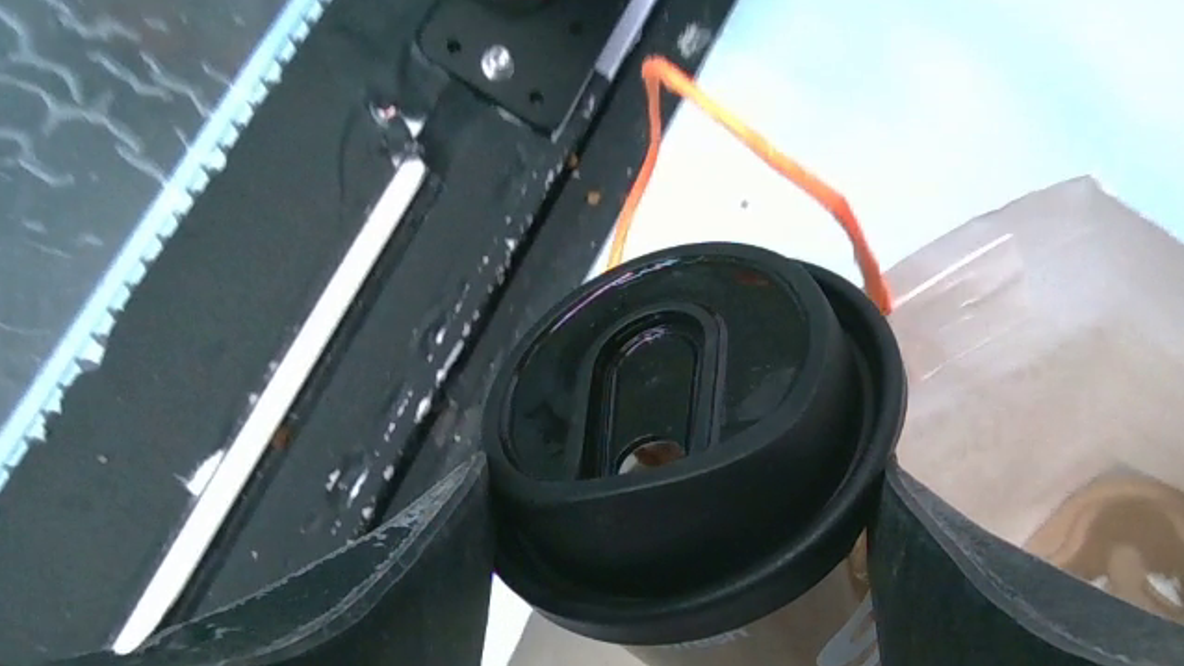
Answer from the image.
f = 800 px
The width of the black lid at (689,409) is 7 centimetres.
